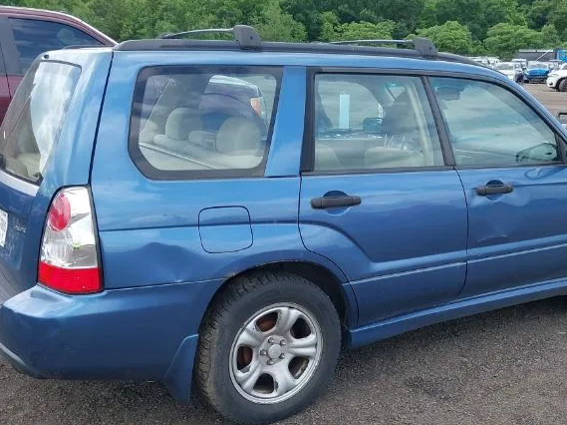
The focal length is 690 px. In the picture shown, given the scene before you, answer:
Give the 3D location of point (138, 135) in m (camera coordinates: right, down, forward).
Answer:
(-0.59, -0.31, 2.90)

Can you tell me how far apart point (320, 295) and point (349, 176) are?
587 millimetres

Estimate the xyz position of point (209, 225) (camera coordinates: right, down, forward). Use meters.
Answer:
(-0.30, 0.06, 2.91)

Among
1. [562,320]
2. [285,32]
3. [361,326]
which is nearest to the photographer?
[361,326]

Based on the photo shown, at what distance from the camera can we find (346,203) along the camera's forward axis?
127 inches

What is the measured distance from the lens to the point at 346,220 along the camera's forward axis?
3.23 metres

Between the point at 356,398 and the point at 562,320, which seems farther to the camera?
the point at 562,320

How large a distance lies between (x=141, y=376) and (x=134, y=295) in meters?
0.39

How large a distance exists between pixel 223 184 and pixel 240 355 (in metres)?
0.79

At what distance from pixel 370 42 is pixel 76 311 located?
2.34m

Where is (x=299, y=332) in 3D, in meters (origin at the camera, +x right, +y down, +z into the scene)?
(0.08, 0.57, 3.28)

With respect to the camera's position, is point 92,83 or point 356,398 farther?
point 356,398

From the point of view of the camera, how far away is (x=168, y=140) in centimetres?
302

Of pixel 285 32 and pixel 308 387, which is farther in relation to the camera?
pixel 285 32

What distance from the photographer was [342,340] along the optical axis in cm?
351

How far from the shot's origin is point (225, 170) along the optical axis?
10.0 feet

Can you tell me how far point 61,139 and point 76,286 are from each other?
0.60 meters

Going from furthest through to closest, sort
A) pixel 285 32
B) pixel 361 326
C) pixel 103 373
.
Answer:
pixel 285 32 > pixel 361 326 > pixel 103 373

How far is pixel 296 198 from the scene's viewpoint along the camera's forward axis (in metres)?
3.12

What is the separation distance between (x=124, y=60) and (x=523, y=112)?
234 centimetres

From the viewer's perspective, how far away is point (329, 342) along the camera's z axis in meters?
3.30

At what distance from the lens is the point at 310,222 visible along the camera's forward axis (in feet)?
10.3

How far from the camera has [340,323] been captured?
341 centimetres
